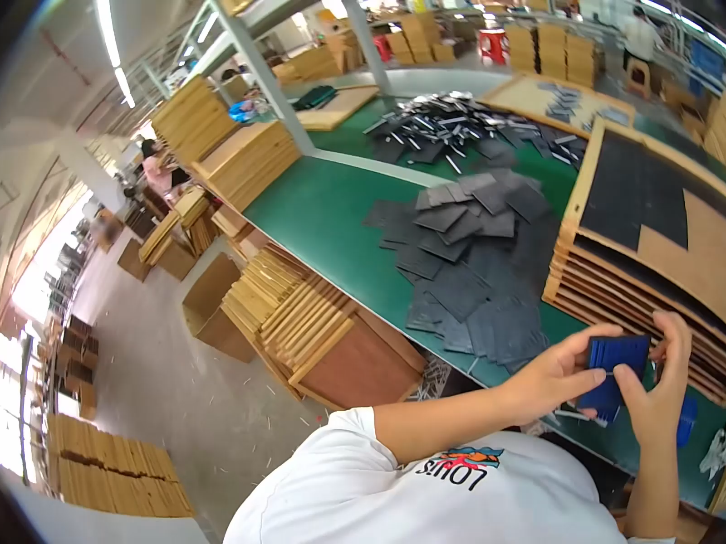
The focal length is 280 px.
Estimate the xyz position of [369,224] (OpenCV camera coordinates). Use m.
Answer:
(0.013, -0.104, 0.601)

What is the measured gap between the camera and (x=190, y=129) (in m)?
0.874

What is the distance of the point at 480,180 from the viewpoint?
53.7cm

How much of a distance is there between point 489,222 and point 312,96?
114.6 cm

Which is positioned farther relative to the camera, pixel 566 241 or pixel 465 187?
pixel 465 187

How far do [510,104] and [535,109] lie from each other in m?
0.078

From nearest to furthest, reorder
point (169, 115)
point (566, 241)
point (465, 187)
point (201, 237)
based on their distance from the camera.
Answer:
point (566, 241)
point (465, 187)
point (169, 115)
point (201, 237)

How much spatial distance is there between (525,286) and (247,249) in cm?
149.8

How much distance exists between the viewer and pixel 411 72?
1062mm

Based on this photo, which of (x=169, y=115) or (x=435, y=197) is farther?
(x=169, y=115)

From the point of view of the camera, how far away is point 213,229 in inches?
85.32

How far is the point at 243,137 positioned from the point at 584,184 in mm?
999

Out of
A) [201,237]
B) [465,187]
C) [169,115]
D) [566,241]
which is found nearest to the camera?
[566,241]

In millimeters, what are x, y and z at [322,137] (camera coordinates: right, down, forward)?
(-149, -478, 908)

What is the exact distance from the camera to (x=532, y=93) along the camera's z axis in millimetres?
652

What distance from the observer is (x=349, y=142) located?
811mm

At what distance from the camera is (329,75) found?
2.155 metres

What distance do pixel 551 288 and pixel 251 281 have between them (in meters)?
0.974

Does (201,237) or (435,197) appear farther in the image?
(201,237)

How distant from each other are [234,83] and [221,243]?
138.9 cm

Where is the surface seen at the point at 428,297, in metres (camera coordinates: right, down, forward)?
(0.107, 0.042, 0.449)

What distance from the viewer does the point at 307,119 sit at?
1065 mm

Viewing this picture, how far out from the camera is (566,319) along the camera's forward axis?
33.8 centimetres
